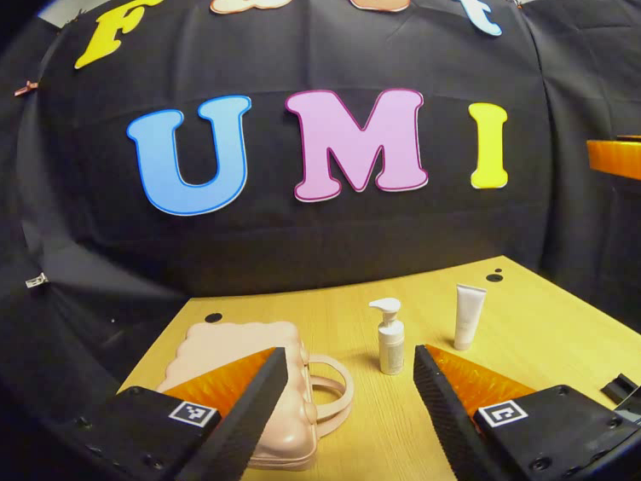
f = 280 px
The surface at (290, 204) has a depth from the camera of 722 millimeters.
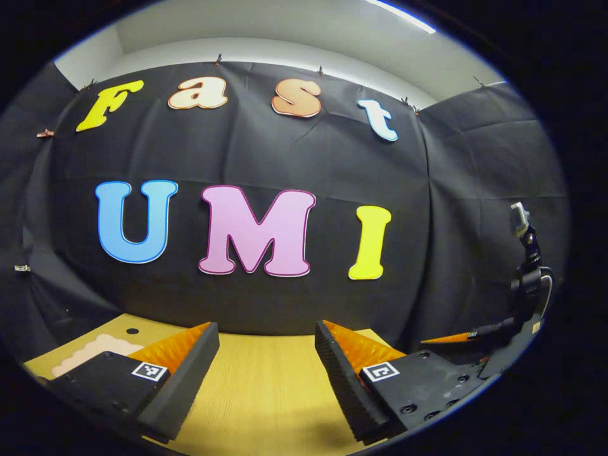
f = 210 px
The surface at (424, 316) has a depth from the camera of 798 millimeters.
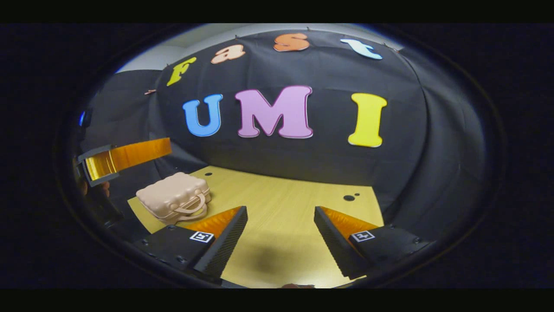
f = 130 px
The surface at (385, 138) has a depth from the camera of 419 millimeters.
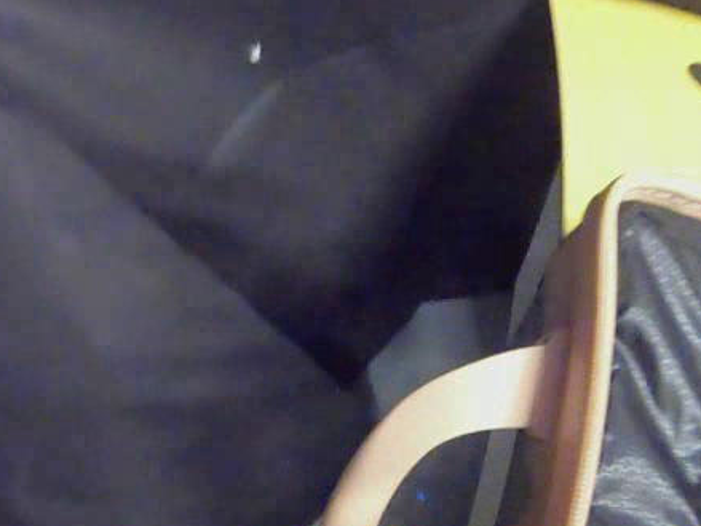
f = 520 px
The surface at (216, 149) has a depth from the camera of 403 millimeters.
